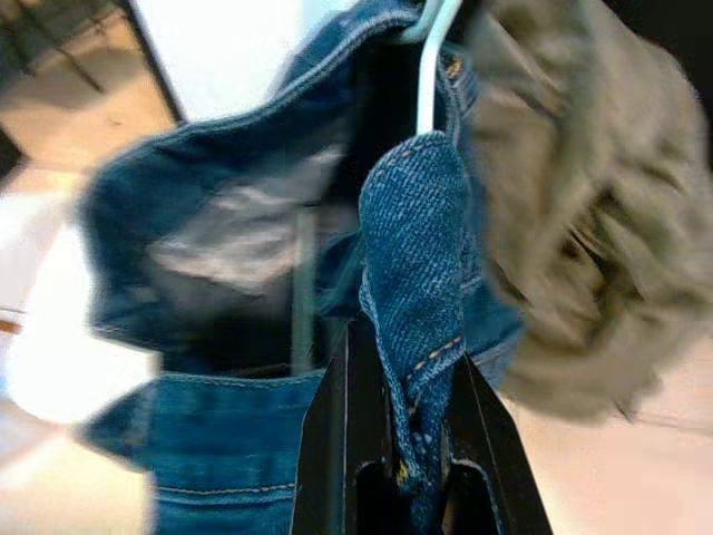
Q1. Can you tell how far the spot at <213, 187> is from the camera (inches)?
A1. Roughly 6.3 in from the viewpoint.

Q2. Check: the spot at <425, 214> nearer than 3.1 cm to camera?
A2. No.

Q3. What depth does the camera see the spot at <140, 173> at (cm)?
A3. It's about 14.7 cm away.

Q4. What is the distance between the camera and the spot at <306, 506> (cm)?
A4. The camera is 6.1 cm from the spot at <306, 506>.

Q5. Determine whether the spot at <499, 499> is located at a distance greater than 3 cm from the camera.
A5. Yes.

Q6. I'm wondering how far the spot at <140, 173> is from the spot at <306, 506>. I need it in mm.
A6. Roughly 124 mm in a straight line.

